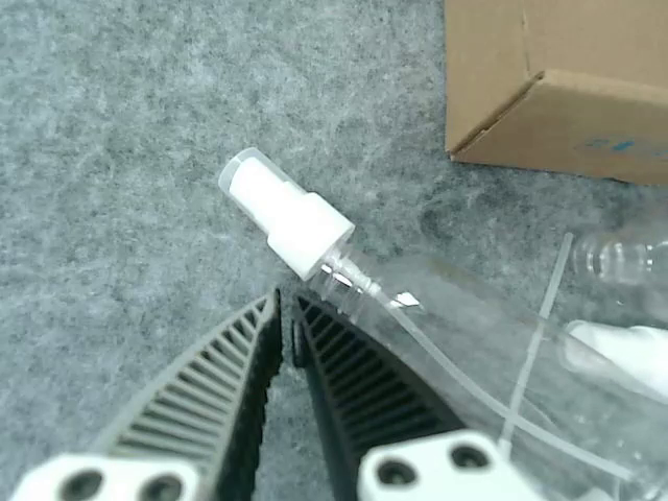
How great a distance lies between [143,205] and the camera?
14.3cm

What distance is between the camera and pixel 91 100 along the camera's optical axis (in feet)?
0.48

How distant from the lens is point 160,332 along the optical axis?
0.14 m

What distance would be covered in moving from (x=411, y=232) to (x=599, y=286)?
0.07m

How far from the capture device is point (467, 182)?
0.16m

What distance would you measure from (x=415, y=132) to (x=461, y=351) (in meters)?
0.07

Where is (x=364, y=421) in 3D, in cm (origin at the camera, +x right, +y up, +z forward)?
(0.6, -3.1, 8.7)

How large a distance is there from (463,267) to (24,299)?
0.13 meters

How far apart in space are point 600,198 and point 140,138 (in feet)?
0.52

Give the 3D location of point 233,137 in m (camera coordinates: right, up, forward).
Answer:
(-0.032, 0.037, 0.150)

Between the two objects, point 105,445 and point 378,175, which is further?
point 378,175

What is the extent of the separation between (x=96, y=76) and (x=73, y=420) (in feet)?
0.34

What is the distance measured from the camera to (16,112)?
0.471 ft

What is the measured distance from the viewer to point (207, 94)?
0.15 m

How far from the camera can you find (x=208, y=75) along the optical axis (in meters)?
0.15

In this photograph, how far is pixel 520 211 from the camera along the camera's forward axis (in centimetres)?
16.3

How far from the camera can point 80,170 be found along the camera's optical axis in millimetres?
143

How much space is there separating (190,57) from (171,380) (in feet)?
0.35

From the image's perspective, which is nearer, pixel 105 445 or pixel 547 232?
pixel 105 445

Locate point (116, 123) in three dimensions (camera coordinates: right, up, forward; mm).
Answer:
(-67, 41, 146)
